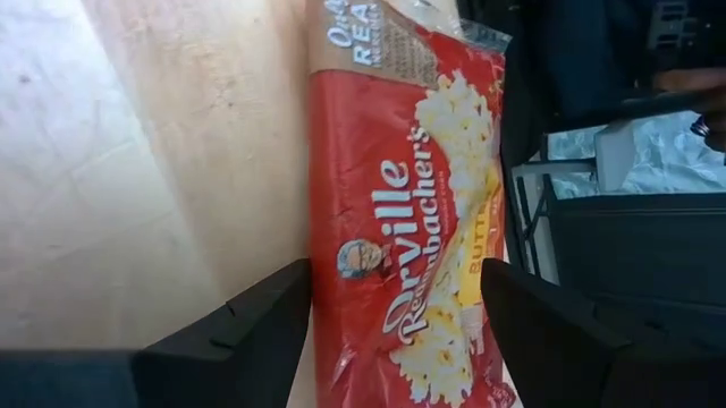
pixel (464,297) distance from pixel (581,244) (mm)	2362
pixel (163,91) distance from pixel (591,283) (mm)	2550
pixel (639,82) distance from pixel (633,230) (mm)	1668
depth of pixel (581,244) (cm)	215
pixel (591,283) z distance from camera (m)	2.17
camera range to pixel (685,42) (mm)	522
